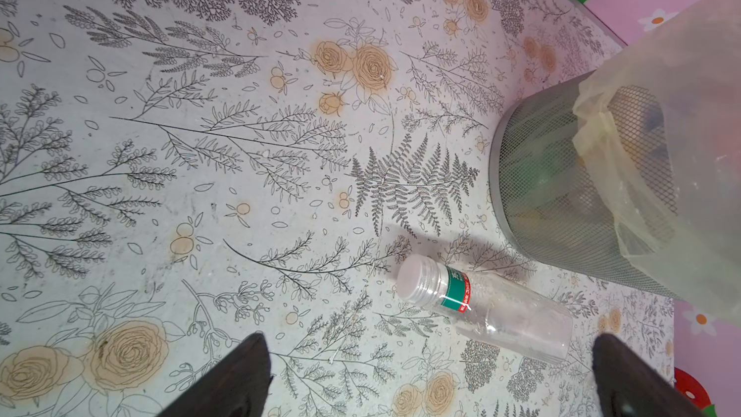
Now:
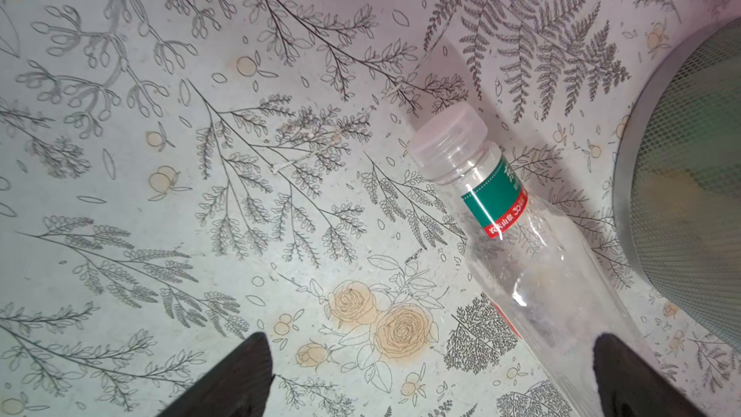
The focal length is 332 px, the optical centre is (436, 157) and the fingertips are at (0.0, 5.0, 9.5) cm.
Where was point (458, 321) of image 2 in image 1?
[464, 362]
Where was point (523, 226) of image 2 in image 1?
[474, 293]
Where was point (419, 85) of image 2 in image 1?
[383, 256]
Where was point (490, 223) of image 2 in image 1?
[461, 305]
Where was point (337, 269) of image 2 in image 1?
[389, 387]
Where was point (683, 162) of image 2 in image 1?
[524, 207]
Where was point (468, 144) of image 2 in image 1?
[431, 276]
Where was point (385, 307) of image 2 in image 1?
[424, 386]
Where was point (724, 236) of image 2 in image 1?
[557, 236]
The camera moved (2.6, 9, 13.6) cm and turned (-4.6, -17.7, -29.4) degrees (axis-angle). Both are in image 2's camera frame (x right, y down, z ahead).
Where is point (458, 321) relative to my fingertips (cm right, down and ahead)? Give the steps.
In image 1: (464, 362)
Lens distortion: small, but non-square pixels can throw off triangulation
Depth by eye ≈ 23.1 cm
Right of the camera ≈ 1.5 cm
Down from the camera ≈ 10.6 cm
Offset = (right, down, depth) - fingertips = (1.5, 10.6, 23.1) - (0.0, 5.0, 9.5) = (1.5, 5.6, 13.6) cm
Would the fingertips close on that exact spot? no
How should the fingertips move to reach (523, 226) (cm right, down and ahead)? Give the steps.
In image 1: (474, 293)
Lens distortion: small, but non-square pixels can throw off triangulation
Depth by eye ≈ 17.3 cm
Right of the camera ≈ 4.5 cm
Down from the camera ≈ 3.3 cm
Offset = (right, down, depth) - fingertips = (4.5, 3.3, 17.3) - (0.0, 5.0, 9.5) = (4.5, -1.7, 7.8) cm
Would the fingertips close on that exact spot? no
